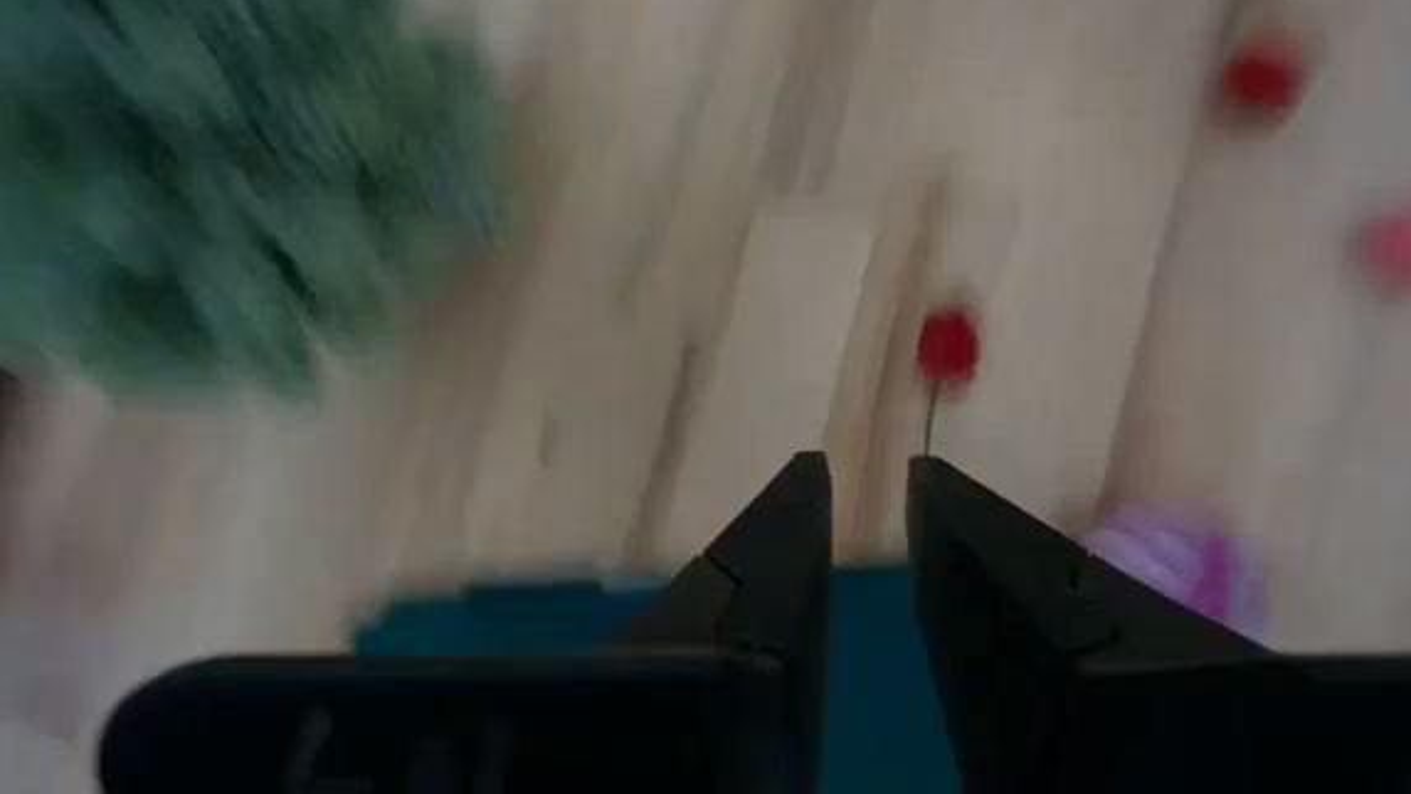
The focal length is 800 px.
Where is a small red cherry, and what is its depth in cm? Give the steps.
Position in the image: (950, 341)
Edges: (948, 309), (948, 383)
Size in pixels = 383 − 309 = 74 px
Real size ≈ 2.5 cm
Distance = focal length × real size ÷ size in pixels = 800 × 2.5 ÷ 74 = 27.0 cm
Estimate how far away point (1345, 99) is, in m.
0.27
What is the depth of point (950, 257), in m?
0.27
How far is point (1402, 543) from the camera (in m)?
0.26
